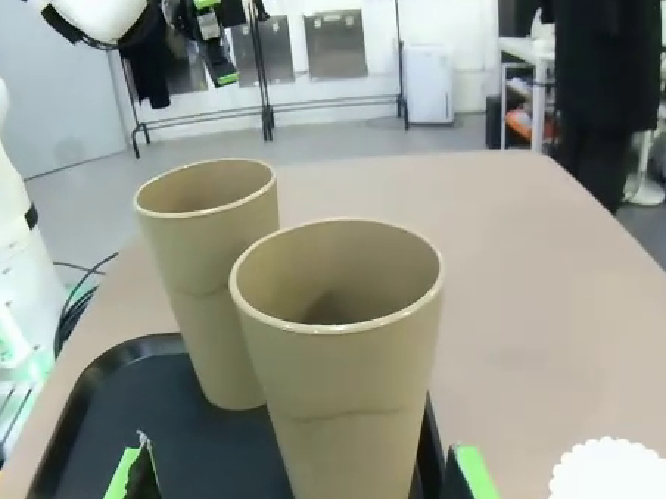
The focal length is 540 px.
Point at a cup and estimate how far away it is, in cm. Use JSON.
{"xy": [339, 296], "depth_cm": 26.0}
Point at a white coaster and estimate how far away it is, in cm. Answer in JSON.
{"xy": [615, 489], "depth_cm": 27.0}
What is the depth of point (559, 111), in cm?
186.0
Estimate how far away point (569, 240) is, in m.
0.513
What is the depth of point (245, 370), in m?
0.345
